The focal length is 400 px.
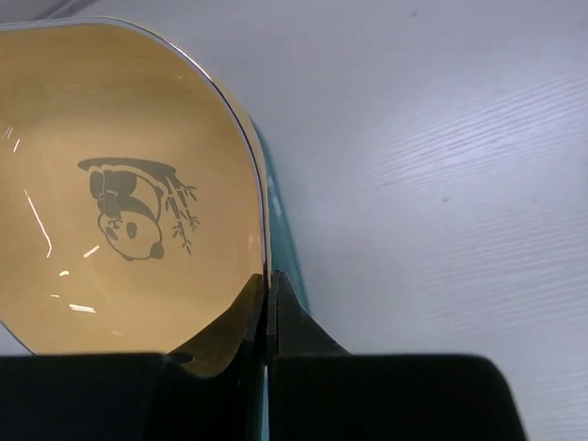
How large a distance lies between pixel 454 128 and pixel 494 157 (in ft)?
0.120

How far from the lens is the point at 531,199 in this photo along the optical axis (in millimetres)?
290

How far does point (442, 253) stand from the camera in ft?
1.007

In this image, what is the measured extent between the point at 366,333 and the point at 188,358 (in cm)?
27.1

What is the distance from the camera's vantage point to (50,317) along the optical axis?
0.188m

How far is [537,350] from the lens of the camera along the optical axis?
28.2cm

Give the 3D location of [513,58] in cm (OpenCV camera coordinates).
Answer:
(16.4, -12.1, 30.1)

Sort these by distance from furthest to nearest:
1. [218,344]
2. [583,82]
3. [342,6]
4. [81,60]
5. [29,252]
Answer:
[342,6]
[583,82]
[29,252]
[81,60]
[218,344]

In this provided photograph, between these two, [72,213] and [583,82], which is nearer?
[72,213]

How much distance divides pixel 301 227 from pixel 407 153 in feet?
0.351

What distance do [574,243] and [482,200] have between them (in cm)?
6.6

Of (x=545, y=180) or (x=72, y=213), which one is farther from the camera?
(x=545, y=180)

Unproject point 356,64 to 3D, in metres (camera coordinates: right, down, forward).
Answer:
(0.053, -0.132, 0.340)

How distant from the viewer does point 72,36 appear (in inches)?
5.88

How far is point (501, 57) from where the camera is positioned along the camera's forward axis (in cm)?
30.3

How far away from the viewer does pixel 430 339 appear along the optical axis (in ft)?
1.003

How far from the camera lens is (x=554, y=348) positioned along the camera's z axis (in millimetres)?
279

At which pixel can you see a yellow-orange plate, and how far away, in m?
[91,188], 0.186 m
